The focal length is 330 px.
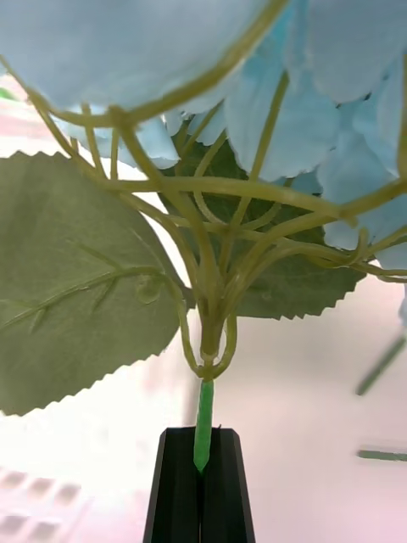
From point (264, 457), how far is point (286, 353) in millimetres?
99

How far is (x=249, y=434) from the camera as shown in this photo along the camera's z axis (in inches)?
11.79

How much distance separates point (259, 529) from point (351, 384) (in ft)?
0.527

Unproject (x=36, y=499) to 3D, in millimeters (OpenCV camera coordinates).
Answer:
(-136, 188, 271)

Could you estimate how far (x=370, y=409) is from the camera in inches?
11.34

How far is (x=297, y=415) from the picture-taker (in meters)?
0.294

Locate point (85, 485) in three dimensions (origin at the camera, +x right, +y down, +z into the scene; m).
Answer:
(-0.103, 0.189, 0.290)

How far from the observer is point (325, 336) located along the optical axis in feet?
0.944

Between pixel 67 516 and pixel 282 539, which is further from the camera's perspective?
pixel 282 539

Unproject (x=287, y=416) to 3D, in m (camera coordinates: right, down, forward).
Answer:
(0.077, 0.129, 0.295)

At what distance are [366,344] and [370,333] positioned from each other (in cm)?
1.0

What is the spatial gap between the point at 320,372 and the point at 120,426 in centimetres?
18.4

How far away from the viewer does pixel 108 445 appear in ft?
0.982

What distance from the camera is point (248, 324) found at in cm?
29.3

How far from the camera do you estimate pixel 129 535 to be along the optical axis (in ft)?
0.829

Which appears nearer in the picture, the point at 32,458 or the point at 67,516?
the point at 67,516

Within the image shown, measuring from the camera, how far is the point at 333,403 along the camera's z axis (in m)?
0.291

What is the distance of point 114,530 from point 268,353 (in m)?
0.185

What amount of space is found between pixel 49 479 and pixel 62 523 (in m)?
0.046

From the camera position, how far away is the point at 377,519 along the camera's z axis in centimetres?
29.3
